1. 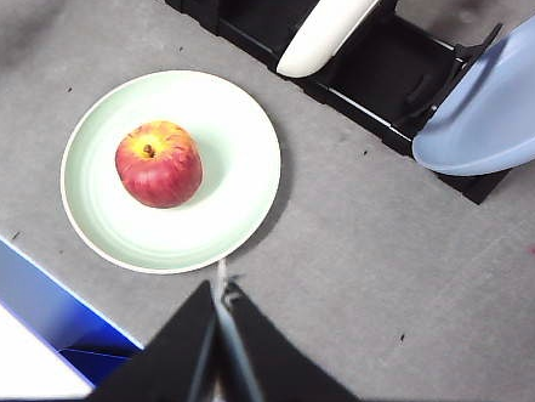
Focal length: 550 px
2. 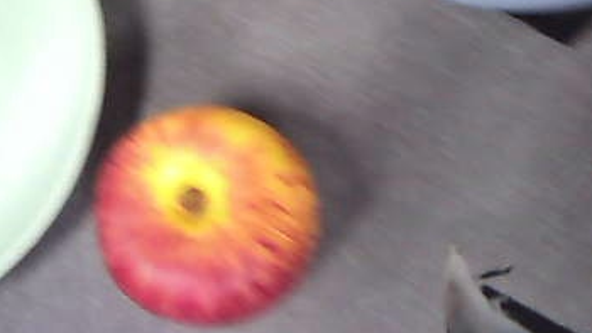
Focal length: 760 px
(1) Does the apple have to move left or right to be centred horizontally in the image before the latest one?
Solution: right
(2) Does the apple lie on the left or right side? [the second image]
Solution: left
